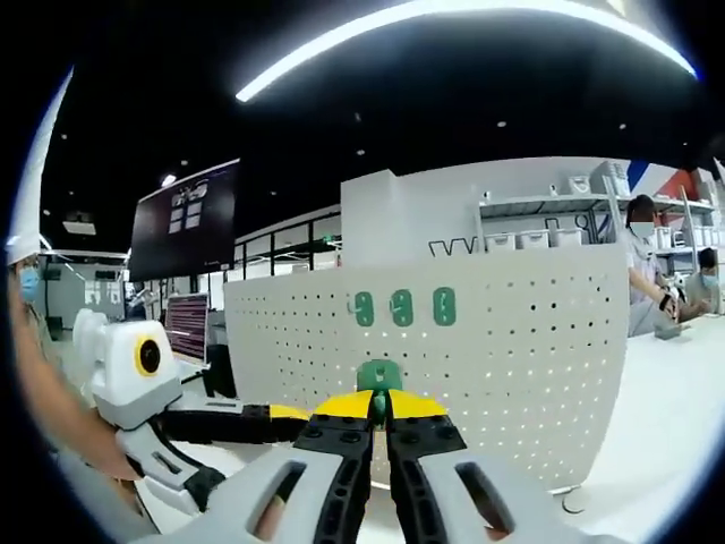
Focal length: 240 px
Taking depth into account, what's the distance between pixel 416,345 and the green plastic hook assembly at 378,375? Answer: I get 16.6 centimetres.
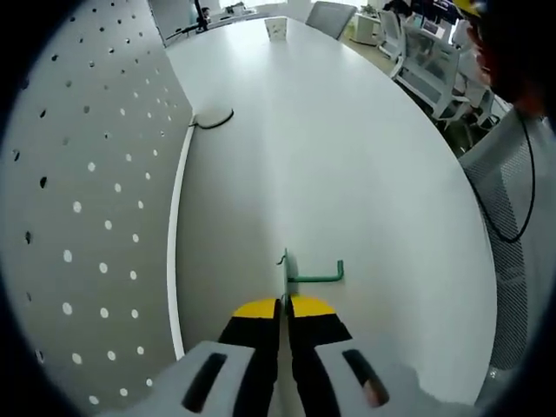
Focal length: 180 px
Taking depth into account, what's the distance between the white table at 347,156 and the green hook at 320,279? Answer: I get 11.8 centimetres.
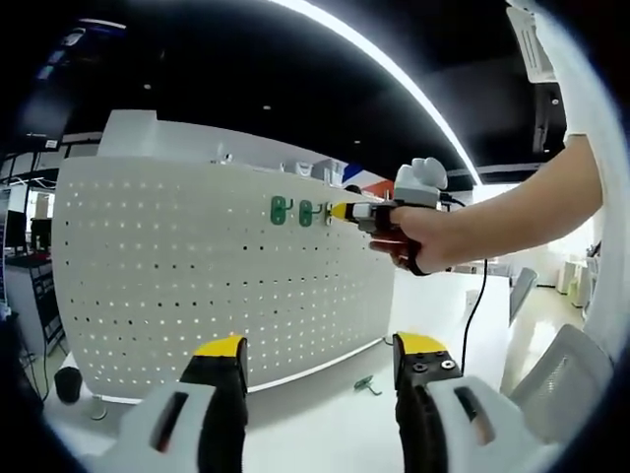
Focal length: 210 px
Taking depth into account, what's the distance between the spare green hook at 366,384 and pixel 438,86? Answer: I get 294.9 centimetres.
